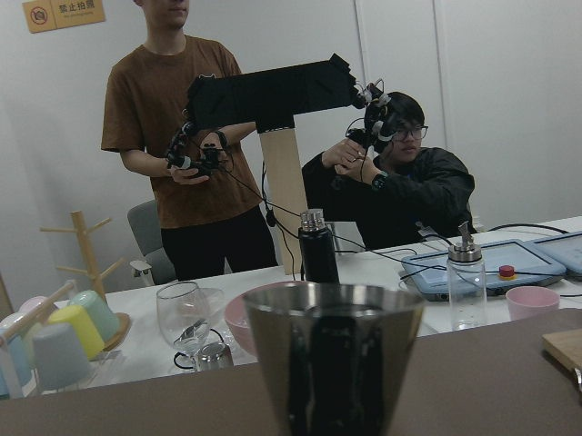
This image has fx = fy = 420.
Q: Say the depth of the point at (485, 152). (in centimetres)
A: 251.7
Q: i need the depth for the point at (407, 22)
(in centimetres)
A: 235.5
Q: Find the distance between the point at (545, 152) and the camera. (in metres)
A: 2.533
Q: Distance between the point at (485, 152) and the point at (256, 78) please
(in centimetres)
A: 191.2
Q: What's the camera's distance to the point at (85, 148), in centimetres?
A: 236.1
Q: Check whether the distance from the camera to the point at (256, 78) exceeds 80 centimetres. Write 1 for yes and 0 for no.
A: 1
